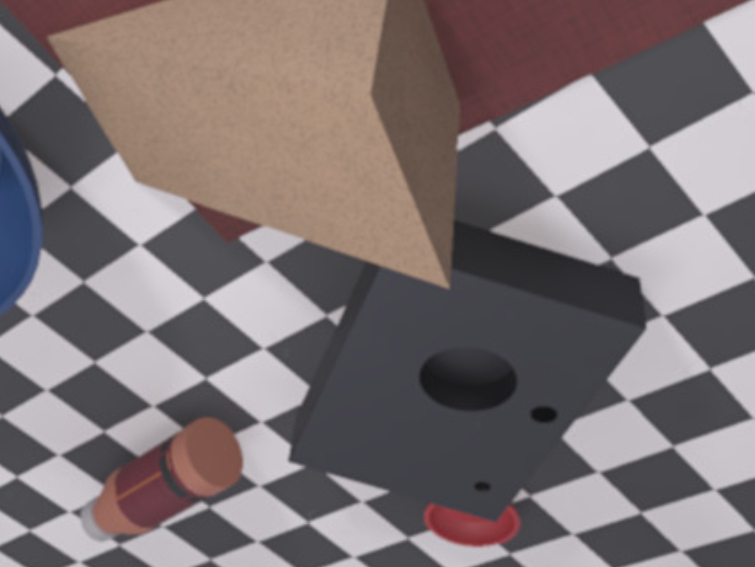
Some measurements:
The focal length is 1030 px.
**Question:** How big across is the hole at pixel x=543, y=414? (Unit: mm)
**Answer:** approx. 15 mm

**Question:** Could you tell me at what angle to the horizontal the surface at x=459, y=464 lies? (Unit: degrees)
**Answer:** approx. 0 deg

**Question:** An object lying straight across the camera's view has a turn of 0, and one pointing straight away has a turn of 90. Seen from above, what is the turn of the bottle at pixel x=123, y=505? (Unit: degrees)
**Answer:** approx. 45 deg

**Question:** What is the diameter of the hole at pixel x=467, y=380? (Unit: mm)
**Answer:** approx. 51 mm

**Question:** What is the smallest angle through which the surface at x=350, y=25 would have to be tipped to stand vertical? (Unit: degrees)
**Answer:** approx. 0 deg

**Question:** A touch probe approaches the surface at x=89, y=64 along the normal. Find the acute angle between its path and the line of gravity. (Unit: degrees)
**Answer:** approx. 35 deg

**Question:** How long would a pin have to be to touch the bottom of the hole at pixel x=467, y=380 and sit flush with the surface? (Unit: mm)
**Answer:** approx. 19 mm

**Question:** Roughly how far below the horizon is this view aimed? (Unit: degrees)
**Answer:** approx. 46 deg

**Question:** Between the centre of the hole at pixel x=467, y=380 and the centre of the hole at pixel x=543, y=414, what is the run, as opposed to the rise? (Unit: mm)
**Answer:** approx. 47 mm

